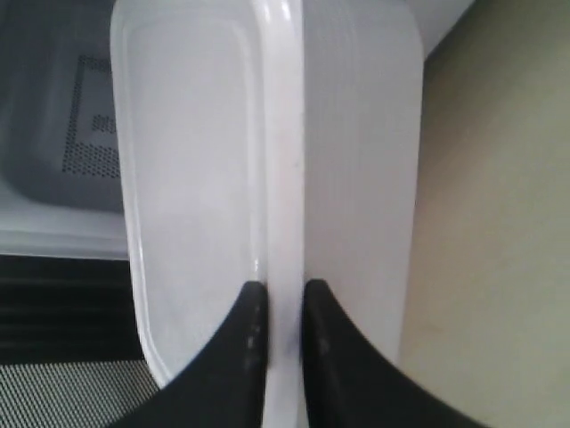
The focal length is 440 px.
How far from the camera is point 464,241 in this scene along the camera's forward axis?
20.1 centimetres

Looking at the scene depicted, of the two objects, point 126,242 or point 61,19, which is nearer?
point 126,242

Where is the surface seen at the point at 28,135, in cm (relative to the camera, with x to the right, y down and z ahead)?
(-18.3, -4.3, 31.9)

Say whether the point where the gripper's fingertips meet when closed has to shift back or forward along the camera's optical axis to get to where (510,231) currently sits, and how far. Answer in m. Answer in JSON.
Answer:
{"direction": "forward", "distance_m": 0.061}

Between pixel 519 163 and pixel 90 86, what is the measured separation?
32.4 cm

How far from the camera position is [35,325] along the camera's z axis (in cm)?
26.0

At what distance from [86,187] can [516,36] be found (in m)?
0.283

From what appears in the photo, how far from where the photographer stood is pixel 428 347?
211 millimetres

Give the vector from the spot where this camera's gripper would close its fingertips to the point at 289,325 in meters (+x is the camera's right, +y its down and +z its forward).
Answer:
(0.002, 0.000, -0.011)

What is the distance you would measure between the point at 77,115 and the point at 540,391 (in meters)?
0.343

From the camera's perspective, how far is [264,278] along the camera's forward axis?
0.355 feet

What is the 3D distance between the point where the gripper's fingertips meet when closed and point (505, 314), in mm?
107

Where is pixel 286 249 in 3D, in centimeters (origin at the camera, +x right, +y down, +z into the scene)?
(0.1, 1.3, 10.3)

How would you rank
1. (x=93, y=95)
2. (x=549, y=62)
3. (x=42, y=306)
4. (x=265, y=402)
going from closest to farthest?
(x=265, y=402)
(x=549, y=62)
(x=42, y=306)
(x=93, y=95)

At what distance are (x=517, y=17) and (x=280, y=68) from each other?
0.479ft

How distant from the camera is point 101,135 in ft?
1.145

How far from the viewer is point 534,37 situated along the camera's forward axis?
0.181 metres

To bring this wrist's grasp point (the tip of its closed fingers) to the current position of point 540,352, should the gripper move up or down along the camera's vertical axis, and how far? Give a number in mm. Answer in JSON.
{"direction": "down", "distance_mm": 26}

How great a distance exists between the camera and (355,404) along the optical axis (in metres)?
0.064

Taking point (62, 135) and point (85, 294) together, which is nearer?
point (85, 294)

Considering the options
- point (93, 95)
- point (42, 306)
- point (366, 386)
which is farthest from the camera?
point (93, 95)

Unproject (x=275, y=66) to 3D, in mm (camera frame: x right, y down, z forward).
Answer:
(-2, -28, 95)

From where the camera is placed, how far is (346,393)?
0.068m

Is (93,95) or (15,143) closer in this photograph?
(15,143)

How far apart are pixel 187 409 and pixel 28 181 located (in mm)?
284

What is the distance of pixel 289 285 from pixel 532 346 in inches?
4.54

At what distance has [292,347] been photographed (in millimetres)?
110
